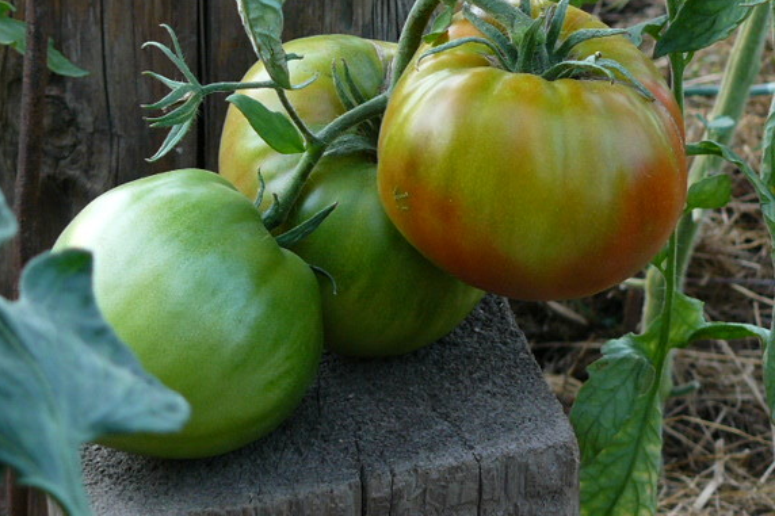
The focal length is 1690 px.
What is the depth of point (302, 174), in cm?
45.9
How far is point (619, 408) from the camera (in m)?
0.520
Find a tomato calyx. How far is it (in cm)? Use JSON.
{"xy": [542, 45], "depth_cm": 43.1}
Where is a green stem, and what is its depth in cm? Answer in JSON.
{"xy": [732, 110], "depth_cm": 69.7}
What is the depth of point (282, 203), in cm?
45.9
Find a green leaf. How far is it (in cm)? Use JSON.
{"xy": [16, 34], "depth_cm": 55.2}
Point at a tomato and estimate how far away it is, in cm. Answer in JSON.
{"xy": [358, 222], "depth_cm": 45.8}
